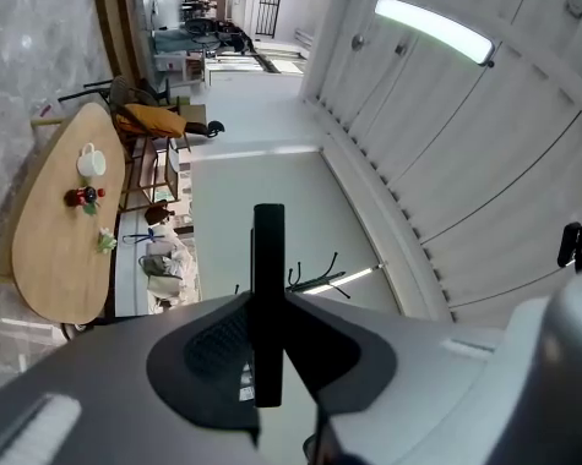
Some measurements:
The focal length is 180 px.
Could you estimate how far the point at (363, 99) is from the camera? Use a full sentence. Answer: The point at (363, 99) has a depth from the camera of 1.9 metres.
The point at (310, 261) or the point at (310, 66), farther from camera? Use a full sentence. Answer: Comparing the point at (310, 261) with the point at (310, 66), the object at greater depth is the point at (310, 66).
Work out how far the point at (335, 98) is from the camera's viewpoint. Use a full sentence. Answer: The depth of the point at (335, 98) is 2.3 metres.
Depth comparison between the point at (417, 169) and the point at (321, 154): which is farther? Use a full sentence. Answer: In terms of distance to the camera, between the point at (417, 169) and the point at (321, 154) the larger belongs to the point at (321, 154).
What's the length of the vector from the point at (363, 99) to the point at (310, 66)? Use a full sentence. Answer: The estimated distance from the point at (310, 66) to the point at (363, 99) is 1.1 metres.
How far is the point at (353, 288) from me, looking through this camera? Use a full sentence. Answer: The point at (353, 288) sits 1.8 metres from the camera.
